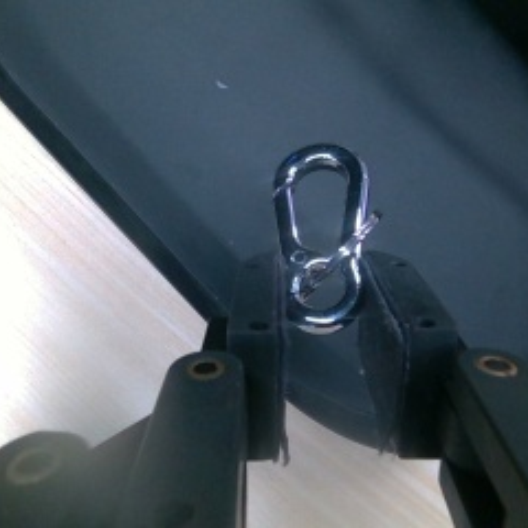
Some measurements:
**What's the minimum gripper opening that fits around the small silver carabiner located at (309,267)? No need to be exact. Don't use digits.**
two centimetres

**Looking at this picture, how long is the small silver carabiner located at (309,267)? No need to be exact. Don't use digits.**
four centimetres

